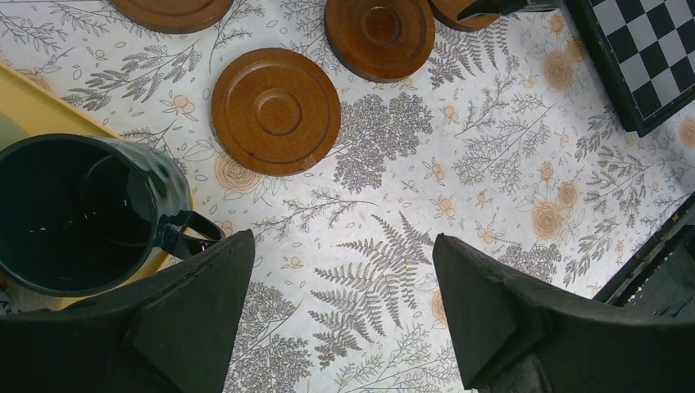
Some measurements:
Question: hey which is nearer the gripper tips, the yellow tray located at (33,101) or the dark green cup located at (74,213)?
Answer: the dark green cup

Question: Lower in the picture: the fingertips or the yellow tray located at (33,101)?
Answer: the fingertips

